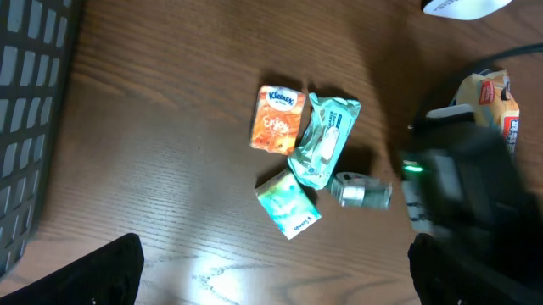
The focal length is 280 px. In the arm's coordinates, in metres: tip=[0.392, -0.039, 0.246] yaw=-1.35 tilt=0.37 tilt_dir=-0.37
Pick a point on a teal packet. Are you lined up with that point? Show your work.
Teal packet: pixel (314, 158)
Where the gripper would land: (228, 149)
Offset right in the picture ≈ 0.098 m
Offset up in the picture ≈ -0.007 m
Picture right, in the arm's axes = (cos(yaw), sin(yaw)) = (cos(-1.35), sin(-1.35)) = (0.219, -0.976)
Picture up, in the arm's axes = (-sin(yaw), cos(yaw)) = (0.976, 0.219)
Move = offset right · picture right + offset up · picture up = 0.098 · (0.219, -0.976) + (-0.007) · (0.976, 0.219) = (0.015, -0.097) m
Goal = tip + move = (0.392, -0.039) + (0.015, -0.097) = (0.407, -0.136) m
Length of the move = √(0.015² + (-0.097)²) = 0.098 m
Lined up (within 0.02 m)? 0.098 ≥ 0.02, so no
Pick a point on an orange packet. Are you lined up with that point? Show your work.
Orange packet: pixel (280, 102)
Where the gripper would land: (228, 149)
Offset right in the picture ≈ 0.056 m
Offset up in the picture ≈ 0.058 m
Picture right, in the arm's axes = (cos(yaw), sin(yaw)) = (cos(-1.35), sin(-1.35)) = (0.219, -0.976)
Picture up, in the arm's axes = (-sin(yaw), cos(yaw)) = (0.976, 0.219)
Move = offset right · picture right + offset up · picture up = 0.056 · (0.219, -0.976) + 0.058 · (0.976, 0.219) = (0.069, -0.042) m
Goal = tip + move = (0.392, -0.039) + (0.069, -0.042) = (0.461, -0.081) m
Length of the move = √(0.069² + (-0.042)²) = 0.081 m
Lined up (within 0.02 m)? 0.081 ≥ 0.02, so no
